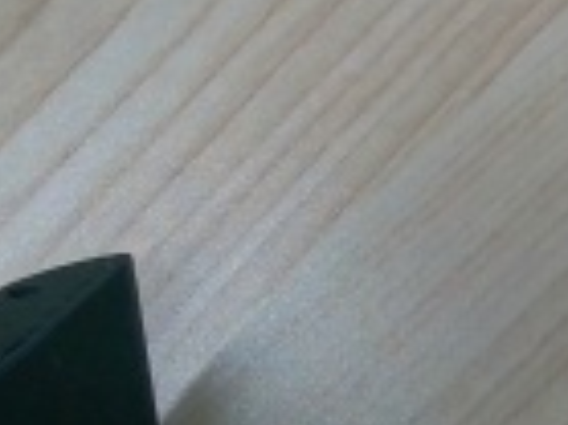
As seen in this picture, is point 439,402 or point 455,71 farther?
point 455,71

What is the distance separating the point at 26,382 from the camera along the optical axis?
72 millimetres

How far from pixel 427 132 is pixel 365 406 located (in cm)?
3.6

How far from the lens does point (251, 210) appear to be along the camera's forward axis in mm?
113

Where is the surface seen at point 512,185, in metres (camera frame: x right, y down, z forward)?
(0.028, -0.003, 0.106)

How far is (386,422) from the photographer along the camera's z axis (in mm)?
96

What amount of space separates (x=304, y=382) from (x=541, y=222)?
0.110 feet

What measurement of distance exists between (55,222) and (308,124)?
0.108 feet

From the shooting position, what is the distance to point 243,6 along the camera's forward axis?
128 millimetres

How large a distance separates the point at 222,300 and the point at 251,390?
1.2 cm

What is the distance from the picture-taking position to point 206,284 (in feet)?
0.358

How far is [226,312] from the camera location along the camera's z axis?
0.107m

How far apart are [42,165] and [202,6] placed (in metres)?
0.030

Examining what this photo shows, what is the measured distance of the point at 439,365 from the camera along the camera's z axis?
9.8cm

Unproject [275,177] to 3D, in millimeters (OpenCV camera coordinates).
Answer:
(0, -4, 114)

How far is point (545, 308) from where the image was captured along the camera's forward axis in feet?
0.321

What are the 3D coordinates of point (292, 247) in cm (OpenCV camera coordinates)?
(0.1, 0.4, 10.9)

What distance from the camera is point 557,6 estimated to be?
11.8 centimetres
